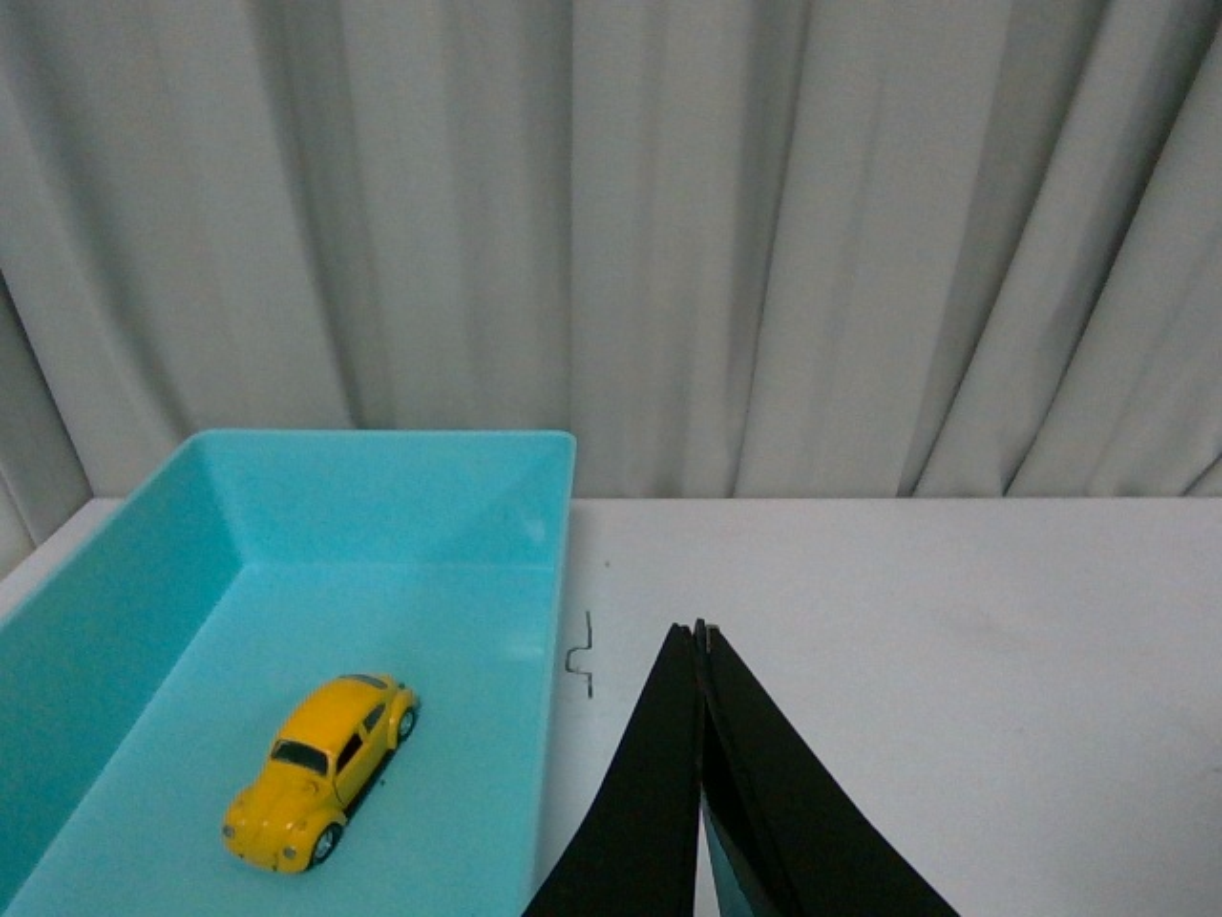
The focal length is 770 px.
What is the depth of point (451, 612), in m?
0.490
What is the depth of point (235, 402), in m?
0.548
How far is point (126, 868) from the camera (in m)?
0.342
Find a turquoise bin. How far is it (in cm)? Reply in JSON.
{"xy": [273, 564], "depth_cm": 52.6}
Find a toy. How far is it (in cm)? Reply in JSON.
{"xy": [287, 822], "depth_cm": 32.3}
